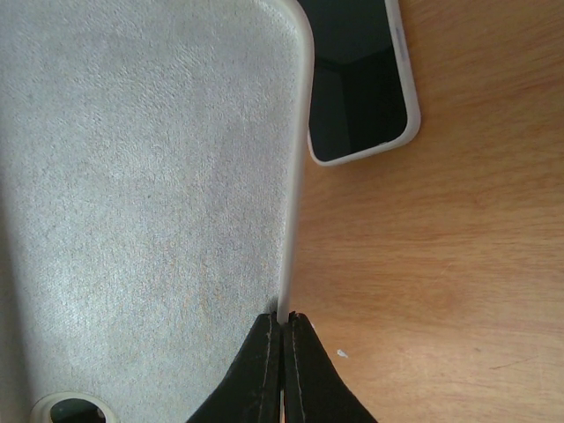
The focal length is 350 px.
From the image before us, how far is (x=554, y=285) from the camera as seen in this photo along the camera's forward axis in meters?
0.155

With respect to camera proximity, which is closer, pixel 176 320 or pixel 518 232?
pixel 176 320

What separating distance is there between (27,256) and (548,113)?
206mm

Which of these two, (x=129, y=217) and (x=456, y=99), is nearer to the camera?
(x=129, y=217)

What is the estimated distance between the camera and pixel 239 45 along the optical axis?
3.48 inches

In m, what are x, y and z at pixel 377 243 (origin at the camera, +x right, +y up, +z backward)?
(0.062, -0.022, -0.217)

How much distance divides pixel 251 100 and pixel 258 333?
0.188ft

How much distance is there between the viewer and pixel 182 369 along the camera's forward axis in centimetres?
9.4

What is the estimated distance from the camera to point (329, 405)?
0.052 m

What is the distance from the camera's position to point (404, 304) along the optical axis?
207 mm

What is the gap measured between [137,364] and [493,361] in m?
0.172

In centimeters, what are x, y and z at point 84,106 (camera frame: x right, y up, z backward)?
(-5.2, 2.7, -9.2)

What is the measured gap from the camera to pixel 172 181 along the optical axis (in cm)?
9.2

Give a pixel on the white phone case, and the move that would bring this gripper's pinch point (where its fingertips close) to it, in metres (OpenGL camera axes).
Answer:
(150, 203), offset (-0.035, 0.035, 0.002)

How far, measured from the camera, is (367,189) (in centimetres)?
21.9

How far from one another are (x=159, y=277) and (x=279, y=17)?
7.4 cm

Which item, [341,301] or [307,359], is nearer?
[307,359]

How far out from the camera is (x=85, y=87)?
3.58 inches
